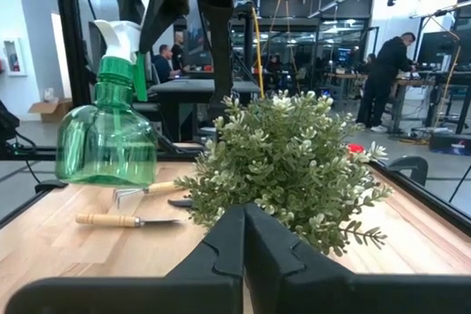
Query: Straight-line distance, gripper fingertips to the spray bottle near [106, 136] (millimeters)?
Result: 172 mm.
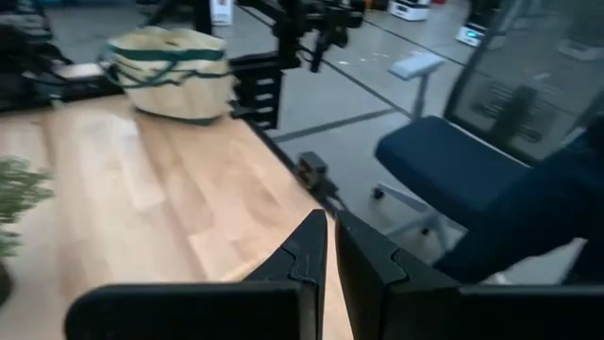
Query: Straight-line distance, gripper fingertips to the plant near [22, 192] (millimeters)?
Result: 310 mm.
